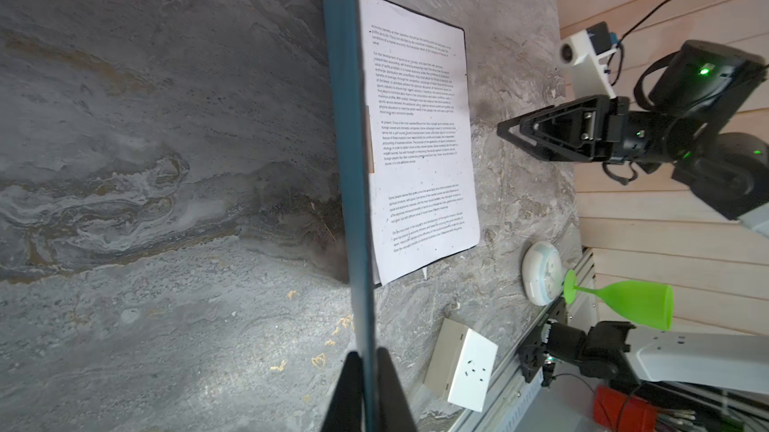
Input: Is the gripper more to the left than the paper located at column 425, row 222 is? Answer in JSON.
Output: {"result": true}
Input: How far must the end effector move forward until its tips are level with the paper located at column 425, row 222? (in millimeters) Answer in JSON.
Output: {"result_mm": 271}
